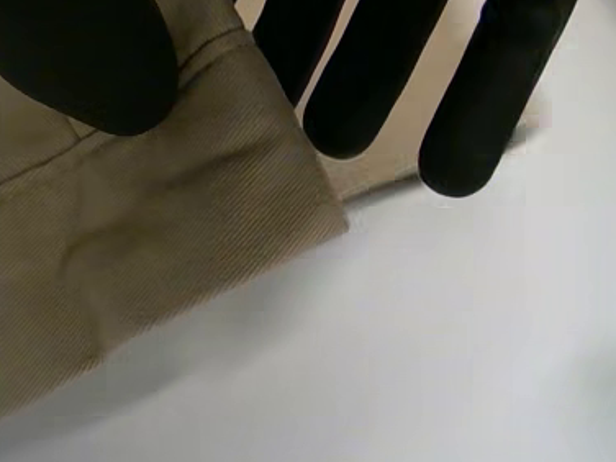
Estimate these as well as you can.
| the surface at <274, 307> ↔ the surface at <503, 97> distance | 12.4 cm |
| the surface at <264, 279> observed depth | 22.9 cm |
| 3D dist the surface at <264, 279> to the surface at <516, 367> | 13.1 cm |
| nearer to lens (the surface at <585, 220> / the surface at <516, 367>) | the surface at <516, 367> |
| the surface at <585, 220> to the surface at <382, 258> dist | 17.9 cm |
